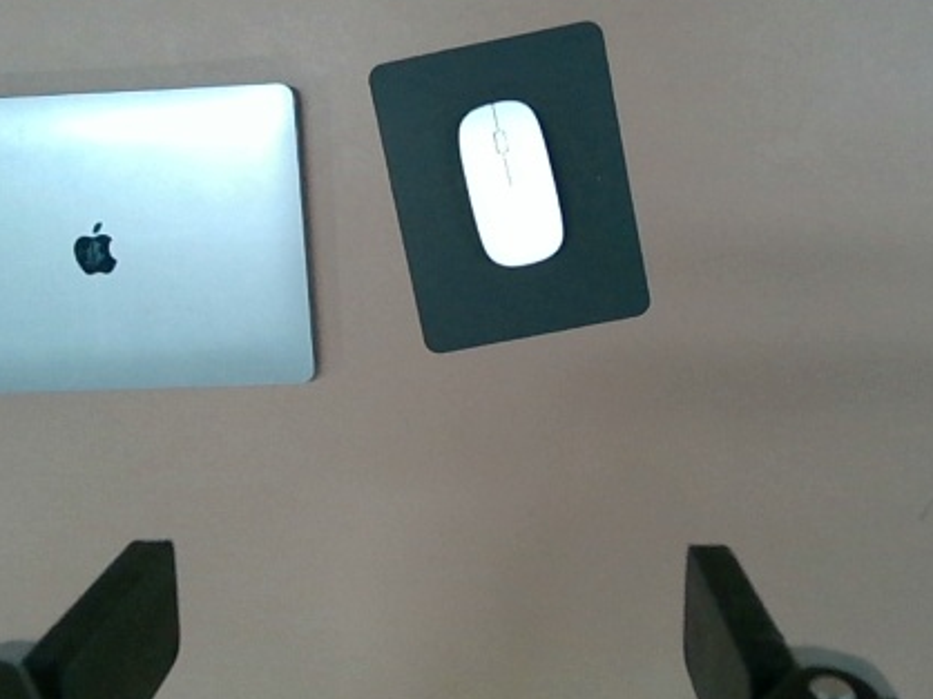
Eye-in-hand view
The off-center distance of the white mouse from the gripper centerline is 2.1 cm right.
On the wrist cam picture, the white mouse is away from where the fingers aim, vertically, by 11.0 cm up.
